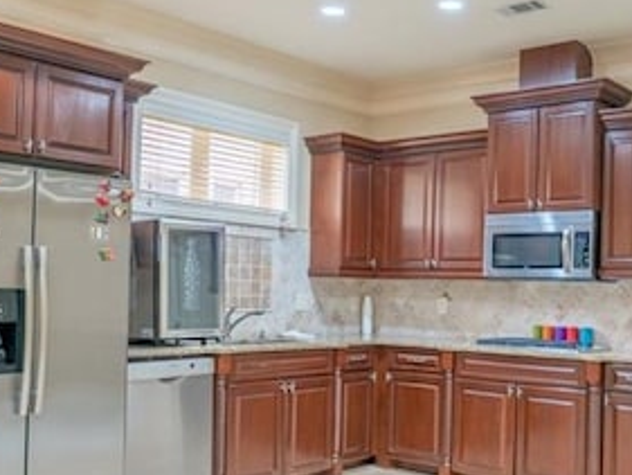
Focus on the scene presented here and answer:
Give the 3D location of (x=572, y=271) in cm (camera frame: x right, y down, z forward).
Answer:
(163, 22, 509)

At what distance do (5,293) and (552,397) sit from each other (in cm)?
313

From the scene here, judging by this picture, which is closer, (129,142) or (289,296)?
(129,142)

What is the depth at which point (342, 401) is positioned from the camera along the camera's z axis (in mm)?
5503

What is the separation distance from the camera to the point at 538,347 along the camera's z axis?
17.5 feet

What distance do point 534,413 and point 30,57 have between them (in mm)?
3452

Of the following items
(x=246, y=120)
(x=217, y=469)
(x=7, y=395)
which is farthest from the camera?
(x=246, y=120)

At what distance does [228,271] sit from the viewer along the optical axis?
5723 millimetres

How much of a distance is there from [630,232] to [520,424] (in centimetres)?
138

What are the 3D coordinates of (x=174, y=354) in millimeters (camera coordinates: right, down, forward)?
(-772, 646, 4510)

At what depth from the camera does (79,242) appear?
397 centimetres

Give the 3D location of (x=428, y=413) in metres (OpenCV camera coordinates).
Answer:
(0.77, 1.20, 5.49)

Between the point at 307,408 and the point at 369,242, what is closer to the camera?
the point at 307,408

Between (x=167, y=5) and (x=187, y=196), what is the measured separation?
3.98ft

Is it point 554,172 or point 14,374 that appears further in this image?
point 554,172

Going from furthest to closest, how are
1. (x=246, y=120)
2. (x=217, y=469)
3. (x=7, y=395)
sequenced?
1. (x=246, y=120)
2. (x=217, y=469)
3. (x=7, y=395)

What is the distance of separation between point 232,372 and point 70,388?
1.09 metres

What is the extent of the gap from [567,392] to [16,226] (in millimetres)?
3199

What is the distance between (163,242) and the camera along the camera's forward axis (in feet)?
15.7

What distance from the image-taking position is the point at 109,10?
16.4 ft

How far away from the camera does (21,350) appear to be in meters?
3.75

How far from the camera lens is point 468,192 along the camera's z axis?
19.3 feet

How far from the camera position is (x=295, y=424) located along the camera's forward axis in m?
5.14
